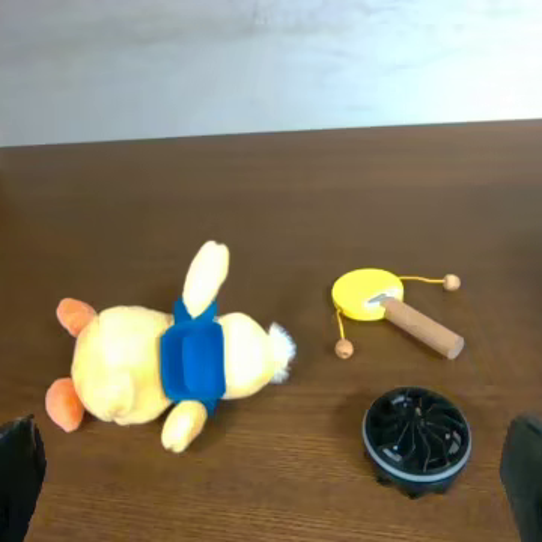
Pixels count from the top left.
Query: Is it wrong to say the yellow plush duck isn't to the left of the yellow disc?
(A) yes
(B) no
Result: (A) yes
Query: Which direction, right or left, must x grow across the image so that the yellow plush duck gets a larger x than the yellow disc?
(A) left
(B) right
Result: (A) left
